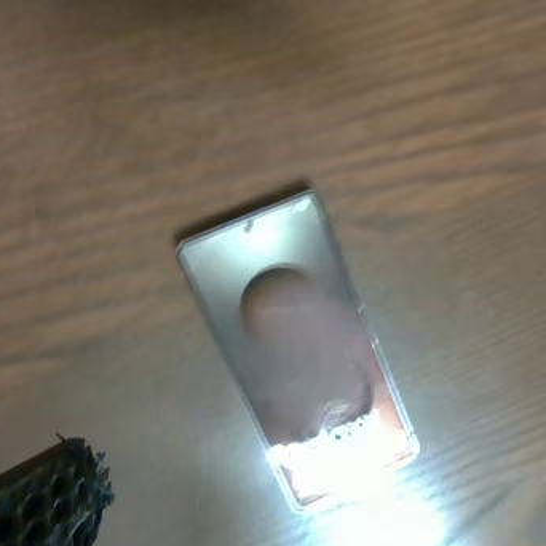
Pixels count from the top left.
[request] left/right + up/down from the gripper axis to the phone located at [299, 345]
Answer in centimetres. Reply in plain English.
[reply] Shift 2.5 cm to the left and 8.3 cm down.
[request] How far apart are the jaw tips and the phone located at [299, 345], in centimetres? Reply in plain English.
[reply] I estimate 19.5 cm.
